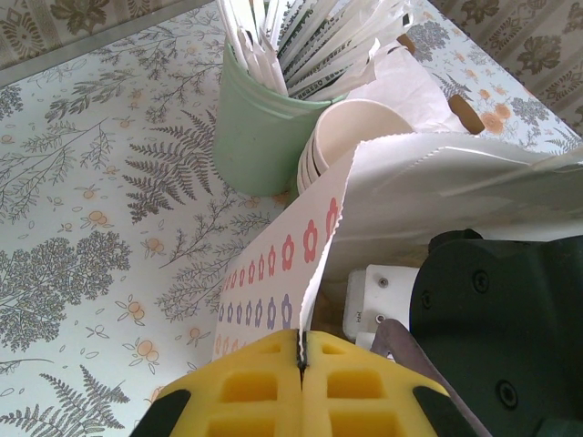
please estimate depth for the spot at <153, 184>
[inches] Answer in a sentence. The z-distance from the camera to the spot at <153, 184> is 14.4 in.
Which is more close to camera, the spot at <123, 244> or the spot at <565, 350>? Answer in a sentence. Between the spot at <123, 244> and the spot at <565, 350>, the lens is nearest to the spot at <565, 350>.
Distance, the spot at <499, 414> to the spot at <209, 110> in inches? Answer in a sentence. Measured in 3D, the distance from the spot at <499, 414> to the spot at <209, 110> is 15.9 in.
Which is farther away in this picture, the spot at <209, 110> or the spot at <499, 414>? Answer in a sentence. Seen from the camera, of the spot at <209, 110> and the spot at <499, 414> the further one is the spot at <209, 110>.
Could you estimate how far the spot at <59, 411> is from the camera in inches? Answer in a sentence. From the viewpoint of this photo, the spot at <59, 411> is 10.9 in away.
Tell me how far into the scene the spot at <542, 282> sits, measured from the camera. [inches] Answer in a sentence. Looking through the camera, the spot at <542, 282> is about 3.0 in away.
